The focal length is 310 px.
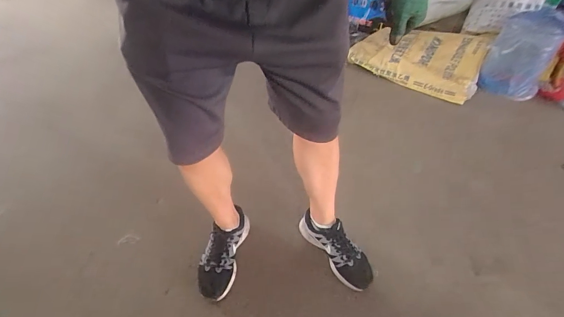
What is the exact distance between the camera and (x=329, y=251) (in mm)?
927

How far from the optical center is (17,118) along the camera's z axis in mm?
2126

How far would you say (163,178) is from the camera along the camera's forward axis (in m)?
1.187

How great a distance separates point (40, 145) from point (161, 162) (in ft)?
4.842

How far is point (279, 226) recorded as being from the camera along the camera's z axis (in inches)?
42.99

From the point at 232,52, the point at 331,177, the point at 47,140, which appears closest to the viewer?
the point at 232,52

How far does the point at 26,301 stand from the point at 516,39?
2.116 metres

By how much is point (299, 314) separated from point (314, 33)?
730 mm

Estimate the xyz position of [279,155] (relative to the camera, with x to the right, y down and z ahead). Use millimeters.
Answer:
(-11, -13, 1287)

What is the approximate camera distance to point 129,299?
91.5cm

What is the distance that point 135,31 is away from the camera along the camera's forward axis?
482 millimetres

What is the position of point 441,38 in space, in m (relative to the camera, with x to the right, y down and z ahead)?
(0.852, -0.642, 1.646)

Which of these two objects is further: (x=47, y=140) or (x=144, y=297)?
(x=47, y=140)

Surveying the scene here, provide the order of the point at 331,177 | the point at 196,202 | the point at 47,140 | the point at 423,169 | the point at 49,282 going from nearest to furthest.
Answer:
1. the point at 331,177
2. the point at 49,282
3. the point at 196,202
4. the point at 423,169
5. the point at 47,140

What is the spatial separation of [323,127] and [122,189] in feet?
2.890

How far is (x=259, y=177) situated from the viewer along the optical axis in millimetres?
1250

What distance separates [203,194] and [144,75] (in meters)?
0.355

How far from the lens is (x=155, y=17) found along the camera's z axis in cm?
47.4

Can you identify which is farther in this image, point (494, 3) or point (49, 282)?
point (494, 3)

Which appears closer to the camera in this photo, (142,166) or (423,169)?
(142,166)

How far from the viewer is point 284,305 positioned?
0.879m

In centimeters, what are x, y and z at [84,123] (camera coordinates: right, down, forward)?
(-148.0, -26.0, 230.4)

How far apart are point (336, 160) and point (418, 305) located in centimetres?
49.8
